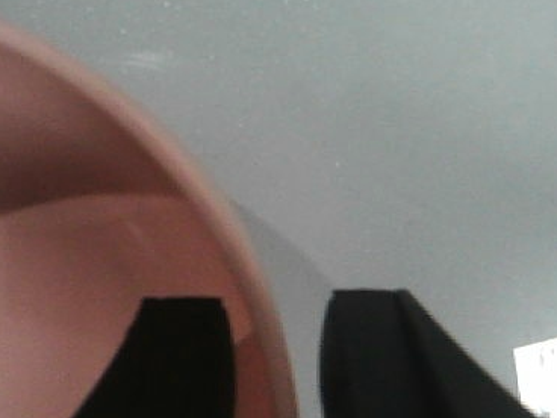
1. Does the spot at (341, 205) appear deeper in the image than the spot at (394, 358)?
yes
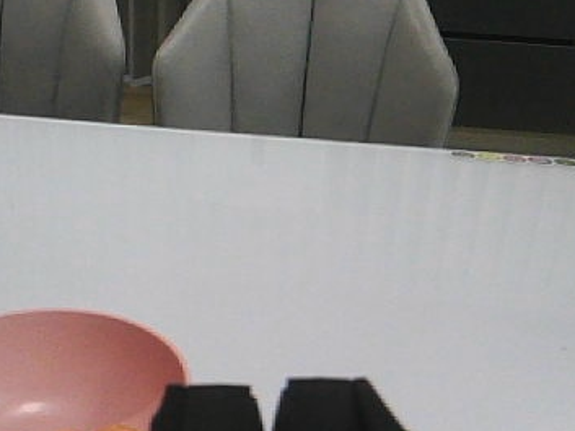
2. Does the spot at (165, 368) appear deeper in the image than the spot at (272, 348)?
no
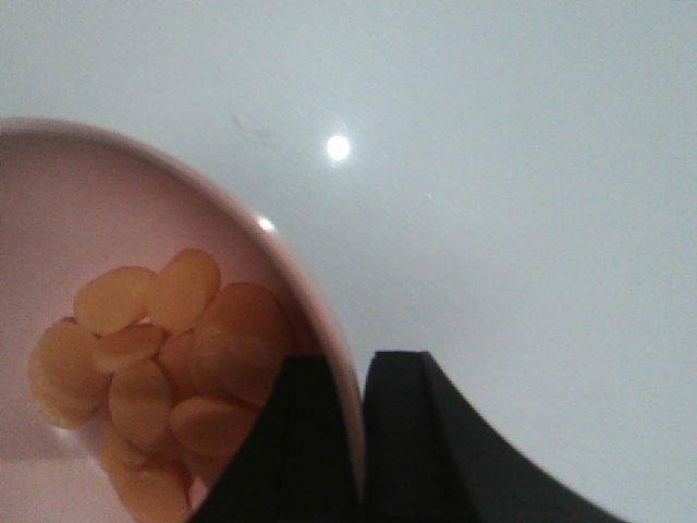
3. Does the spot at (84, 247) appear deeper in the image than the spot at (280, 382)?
yes
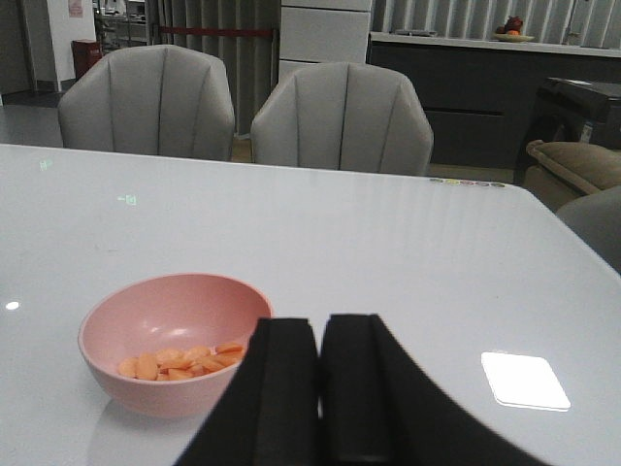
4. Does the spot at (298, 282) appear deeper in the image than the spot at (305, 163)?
no
